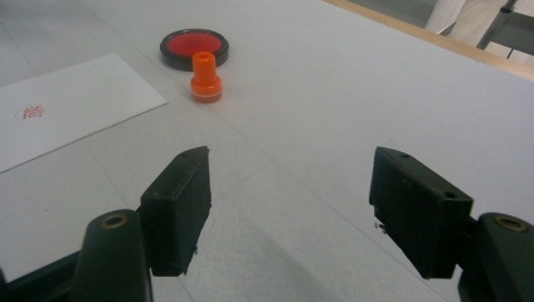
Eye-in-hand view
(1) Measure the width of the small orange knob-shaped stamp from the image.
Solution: 0.8in.
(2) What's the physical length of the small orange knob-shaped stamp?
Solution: 1.6in.
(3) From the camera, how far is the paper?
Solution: 8.8in.
